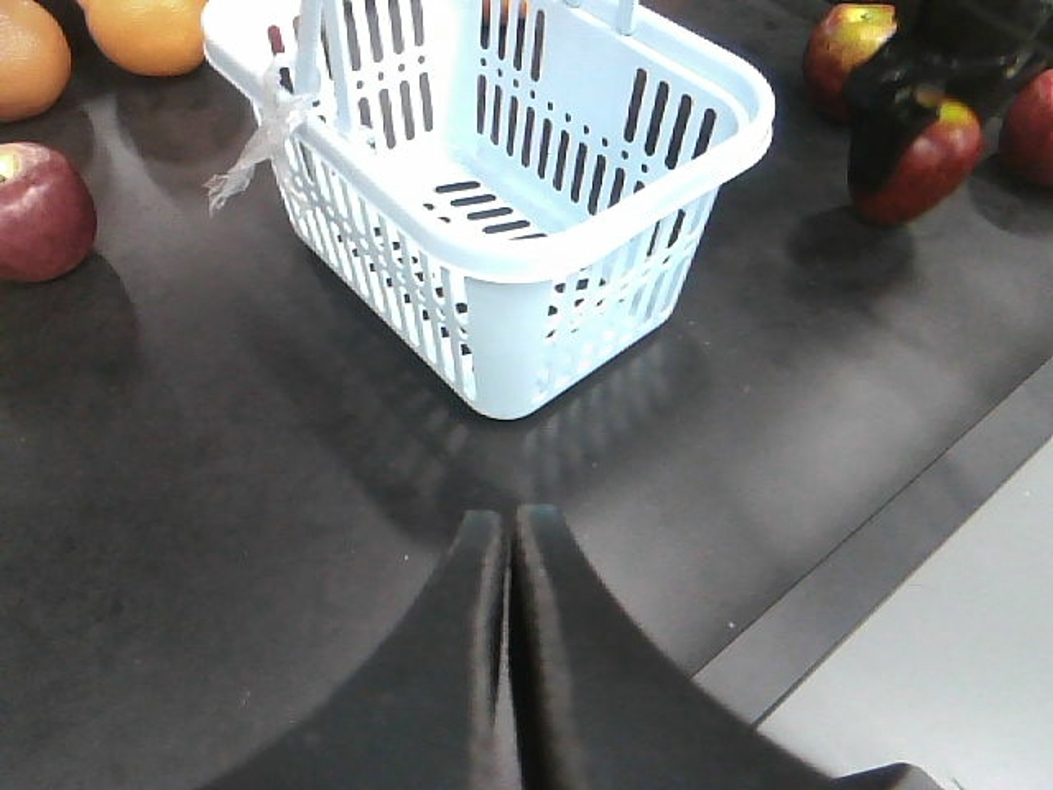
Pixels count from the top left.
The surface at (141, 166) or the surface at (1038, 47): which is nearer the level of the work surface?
the surface at (141, 166)
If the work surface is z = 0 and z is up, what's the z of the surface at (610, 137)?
7.9 centimeters
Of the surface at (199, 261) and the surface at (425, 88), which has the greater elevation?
the surface at (425, 88)
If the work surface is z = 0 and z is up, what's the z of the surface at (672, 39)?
14.7 centimeters
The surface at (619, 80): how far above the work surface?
11.5 centimeters
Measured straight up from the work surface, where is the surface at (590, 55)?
11.9 centimeters
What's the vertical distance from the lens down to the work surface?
36.1 centimeters
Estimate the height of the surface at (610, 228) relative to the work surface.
13.4 centimeters
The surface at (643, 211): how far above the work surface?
13.2 centimeters
